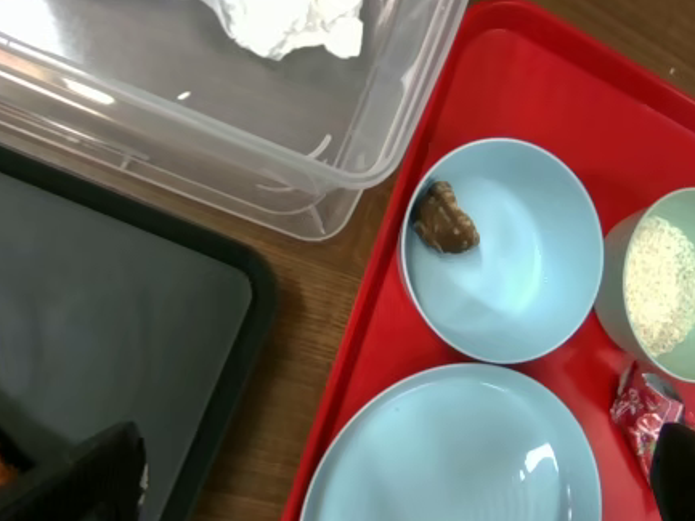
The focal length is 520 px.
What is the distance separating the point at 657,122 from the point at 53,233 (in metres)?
0.383

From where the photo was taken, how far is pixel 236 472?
11.13 inches

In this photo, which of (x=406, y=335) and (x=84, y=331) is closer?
(x=84, y=331)

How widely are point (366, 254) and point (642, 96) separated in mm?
229

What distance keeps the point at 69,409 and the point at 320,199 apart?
0.163 metres

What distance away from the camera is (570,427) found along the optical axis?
0.307 metres

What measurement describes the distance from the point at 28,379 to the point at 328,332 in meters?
0.146

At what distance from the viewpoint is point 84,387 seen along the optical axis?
0.881ft

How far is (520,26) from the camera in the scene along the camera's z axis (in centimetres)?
32.6

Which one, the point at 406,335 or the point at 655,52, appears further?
the point at 655,52

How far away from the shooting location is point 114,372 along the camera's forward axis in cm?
27.2

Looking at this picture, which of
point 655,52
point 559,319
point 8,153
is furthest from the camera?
point 655,52

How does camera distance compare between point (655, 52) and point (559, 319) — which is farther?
point (655, 52)

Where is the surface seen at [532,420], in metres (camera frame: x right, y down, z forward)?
(0.115, 0.100, 0.311)

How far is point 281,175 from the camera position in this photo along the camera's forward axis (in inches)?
11.23

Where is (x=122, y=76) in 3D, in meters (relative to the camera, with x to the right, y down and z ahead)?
(-0.114, -0.094, 0.279)

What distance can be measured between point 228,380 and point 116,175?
0.391ft

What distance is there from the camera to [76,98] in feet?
0.902

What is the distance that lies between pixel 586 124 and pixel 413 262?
159 mm

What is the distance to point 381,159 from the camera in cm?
20.7

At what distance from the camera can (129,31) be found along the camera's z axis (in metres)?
0.281

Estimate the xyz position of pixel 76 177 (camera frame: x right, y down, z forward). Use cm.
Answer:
(-13.1, -4.1, 26.8)

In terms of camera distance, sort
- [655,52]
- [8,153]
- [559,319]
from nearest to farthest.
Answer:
[8,153], [559,319], [655,52]
